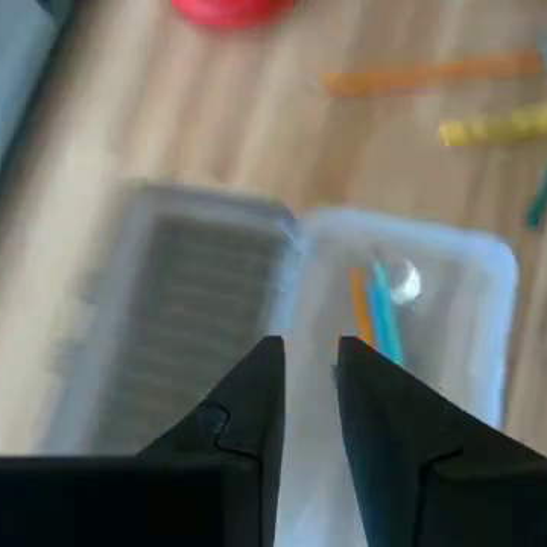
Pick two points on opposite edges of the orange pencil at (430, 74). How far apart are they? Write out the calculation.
Real span ~ 15.9 cm
Opposite edges: (326, 87), (545, 61)
Span in the image = sqrt((545 - 326)**2 + (87 - 61)**2) = 221 px
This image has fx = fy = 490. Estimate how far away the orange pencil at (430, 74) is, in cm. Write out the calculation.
Depth = focal length * real span / span in the image = 490 * 15.9 / 221 = 35.3 cm
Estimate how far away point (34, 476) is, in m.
0.036
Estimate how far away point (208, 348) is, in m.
0.345
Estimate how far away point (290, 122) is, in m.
0.381
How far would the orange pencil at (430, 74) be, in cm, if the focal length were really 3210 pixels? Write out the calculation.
Depth = focal length * real span / span in the image = 3210 * 15.9 / 221 = 230.9 cm
